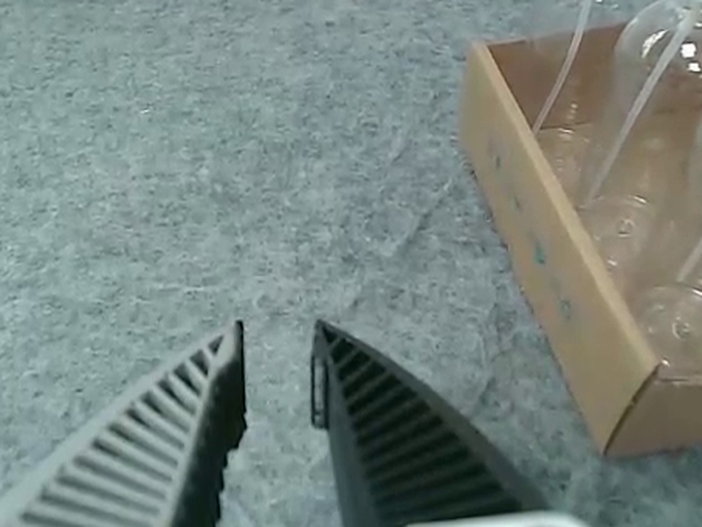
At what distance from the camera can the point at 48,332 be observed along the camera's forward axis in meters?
0.270

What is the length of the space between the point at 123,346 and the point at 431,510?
0.200 meters

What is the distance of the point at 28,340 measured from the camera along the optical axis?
0.269 metres

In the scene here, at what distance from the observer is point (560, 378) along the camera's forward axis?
0.262 meters

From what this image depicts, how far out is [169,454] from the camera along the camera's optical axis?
0.095 metres

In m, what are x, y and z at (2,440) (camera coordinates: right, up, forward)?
(-0.123, -0.062, 0.245)

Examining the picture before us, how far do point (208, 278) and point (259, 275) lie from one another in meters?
0.021

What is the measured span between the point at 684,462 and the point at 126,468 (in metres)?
0.209

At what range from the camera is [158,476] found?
0.300 ft

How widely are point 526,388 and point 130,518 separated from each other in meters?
0.195

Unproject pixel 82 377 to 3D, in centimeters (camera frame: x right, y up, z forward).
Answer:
(-9.9, -4.2, 25.8)

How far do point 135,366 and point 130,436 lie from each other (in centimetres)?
17.0

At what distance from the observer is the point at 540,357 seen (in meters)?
0.268

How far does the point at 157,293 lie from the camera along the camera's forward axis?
278 millimetres

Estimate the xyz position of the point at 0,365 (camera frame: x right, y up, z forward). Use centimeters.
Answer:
(-13.3, -3.9, 26.3)

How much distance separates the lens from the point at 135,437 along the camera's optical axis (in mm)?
98

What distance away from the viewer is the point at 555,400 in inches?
10.11
